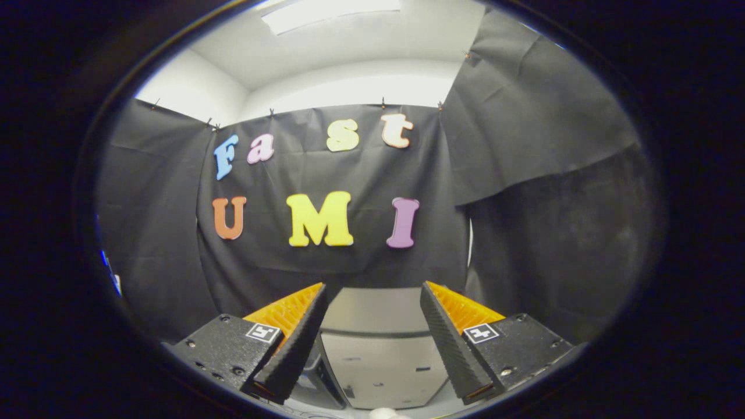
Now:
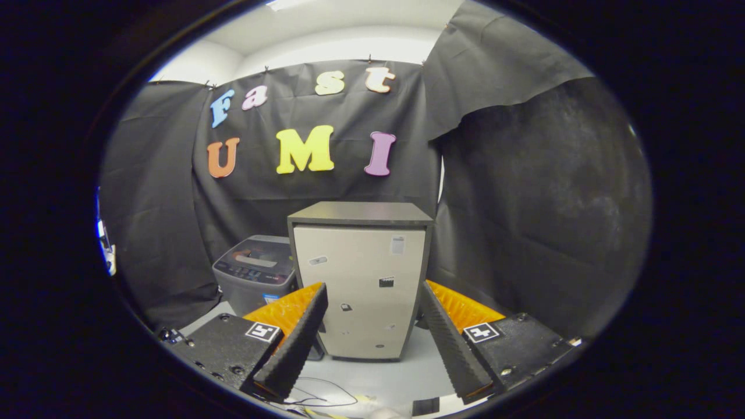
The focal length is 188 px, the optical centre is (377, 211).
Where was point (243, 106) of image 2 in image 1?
[249, 158]
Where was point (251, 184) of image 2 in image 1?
[261, 251]
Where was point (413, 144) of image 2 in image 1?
[438, 209]
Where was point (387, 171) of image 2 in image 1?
[412, 242]
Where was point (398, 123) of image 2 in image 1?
[421, 185]
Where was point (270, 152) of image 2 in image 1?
[280, 219]
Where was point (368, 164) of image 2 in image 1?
[390, 236]
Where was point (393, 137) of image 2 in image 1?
[417, 203]
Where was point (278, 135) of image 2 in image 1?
[288, 200]
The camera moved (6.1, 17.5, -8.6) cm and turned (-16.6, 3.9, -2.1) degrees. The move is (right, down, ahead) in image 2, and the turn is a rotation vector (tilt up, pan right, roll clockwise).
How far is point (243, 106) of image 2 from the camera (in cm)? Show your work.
In image 1: (249, 158)
Lens distortion: too large to triangulate
Estimated depth ≈ 83.2 cm
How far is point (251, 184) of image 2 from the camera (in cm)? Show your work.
In image 1: (261, 251)
Lens distortion: too large to triangulate
Estimated depth ≈ 99.0 cm
